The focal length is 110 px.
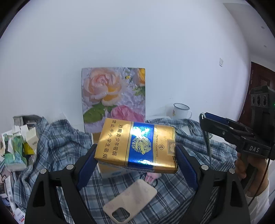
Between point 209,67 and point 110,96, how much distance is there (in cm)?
89.6

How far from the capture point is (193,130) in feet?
1.756

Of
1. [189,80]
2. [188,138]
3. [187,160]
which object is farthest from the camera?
[189,80]

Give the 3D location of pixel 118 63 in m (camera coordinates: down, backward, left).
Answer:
(-0.256, -0.464, 0.093)

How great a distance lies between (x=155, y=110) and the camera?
2.251 ft

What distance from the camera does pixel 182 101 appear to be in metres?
0.748

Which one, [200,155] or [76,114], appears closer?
[200,155]

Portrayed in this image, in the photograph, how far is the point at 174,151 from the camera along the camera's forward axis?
0.344 feet

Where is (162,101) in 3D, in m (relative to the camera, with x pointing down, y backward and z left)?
(-0.099, -0.673, -0.161)

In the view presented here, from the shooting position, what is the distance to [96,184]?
9.72 inches

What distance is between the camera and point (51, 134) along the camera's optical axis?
29.9cm

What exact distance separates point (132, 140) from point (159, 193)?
0.793 feet

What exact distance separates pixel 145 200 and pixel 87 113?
39.9cm

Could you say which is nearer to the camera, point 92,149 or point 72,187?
point 72,187

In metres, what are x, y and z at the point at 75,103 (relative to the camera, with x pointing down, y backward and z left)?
(-0.064, -0.459, 0.306)

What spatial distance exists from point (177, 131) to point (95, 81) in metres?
0.436

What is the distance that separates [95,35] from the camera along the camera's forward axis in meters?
0.356

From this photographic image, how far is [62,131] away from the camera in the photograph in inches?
14.35

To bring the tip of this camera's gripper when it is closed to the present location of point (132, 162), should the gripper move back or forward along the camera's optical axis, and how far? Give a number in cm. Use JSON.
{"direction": "back", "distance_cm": 3.6}

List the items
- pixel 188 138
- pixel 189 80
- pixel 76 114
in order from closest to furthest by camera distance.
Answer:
pixel 188 138, pixel 76 114, pixel 189 80

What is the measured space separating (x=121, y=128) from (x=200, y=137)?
0.455 m

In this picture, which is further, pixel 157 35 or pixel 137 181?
pixel 157 35

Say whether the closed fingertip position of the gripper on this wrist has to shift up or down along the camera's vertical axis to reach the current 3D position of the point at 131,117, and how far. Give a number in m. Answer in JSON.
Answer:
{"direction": "up", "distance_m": 0.030}

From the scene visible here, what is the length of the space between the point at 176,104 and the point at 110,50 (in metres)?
0.511

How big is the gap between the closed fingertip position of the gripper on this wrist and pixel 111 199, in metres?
0.215

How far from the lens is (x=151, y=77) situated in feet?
1.873

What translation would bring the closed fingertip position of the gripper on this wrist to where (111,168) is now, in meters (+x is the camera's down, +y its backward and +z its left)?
(0.132, -0.175, 0.083)
